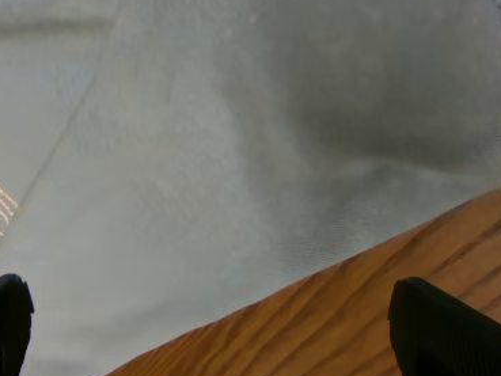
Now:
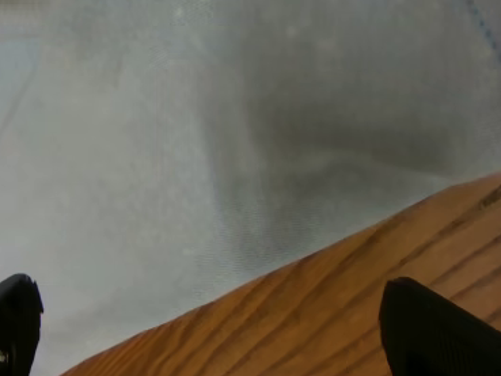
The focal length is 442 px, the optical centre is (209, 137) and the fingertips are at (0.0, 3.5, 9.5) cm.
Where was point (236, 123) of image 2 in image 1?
[281, 133]
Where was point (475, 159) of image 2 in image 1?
out of view
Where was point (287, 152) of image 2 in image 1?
[329, 160]
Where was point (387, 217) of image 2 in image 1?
[428, 220]
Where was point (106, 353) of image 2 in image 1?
[156, 351]
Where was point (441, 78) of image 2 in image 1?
[480, 88]
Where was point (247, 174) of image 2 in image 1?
[292, 180]
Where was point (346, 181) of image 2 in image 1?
[387, 186]
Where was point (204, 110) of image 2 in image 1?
[251, 121]
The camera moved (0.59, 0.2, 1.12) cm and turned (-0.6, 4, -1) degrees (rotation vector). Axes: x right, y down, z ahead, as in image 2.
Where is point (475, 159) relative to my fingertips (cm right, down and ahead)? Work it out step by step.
In image 1: out of view, so can't triangulate
Estimated depth ≈ 11.9 cm
Right of the camera = (x - centre x) · depth / focal length = (475 - 209) · 11.9 / 442 = 7.2 cm
Down from the camera = (y - centre y) · depth / focal length = (159 - 137) · 11.9 / 442 = 0.6 cm
From the fingertips = (right, down, depth) - fingertips = (7.2, 0.6, 11.9) - (0.0, 3.5, 9.5) = (7.2, -2.9, 2.4) cm
Would the fingertips close on that exact spot? no
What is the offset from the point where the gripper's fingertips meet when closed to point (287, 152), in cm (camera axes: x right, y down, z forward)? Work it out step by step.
In image 1: (329, 160)
Lens distortion: small
Corrected for the turn = (329, 160) rotated by (0.6, -4, 1) degrees = (296, 157)
Disparity in x = 296 - 287 = 9 px, too small to triangulate
Estimated depth ≈ 14.1 cm
Right of the camera = (x - centre x) · depth / focal length = (287 - 209) · 14.1 / 442 = 2.5 cm
Down from the camera = (y - centre y) · depth / focal length = (152 - 137) · 14.1 / 442 = 0.5 cm
From the fingertips = (right, down, depth) - fingertips = (2.5, 0.5, 14.1) - (0.0, 3.5, 9.5) = (2.5, -3.0, 4.6) cm
Would the fingertips close on that exact spot? no
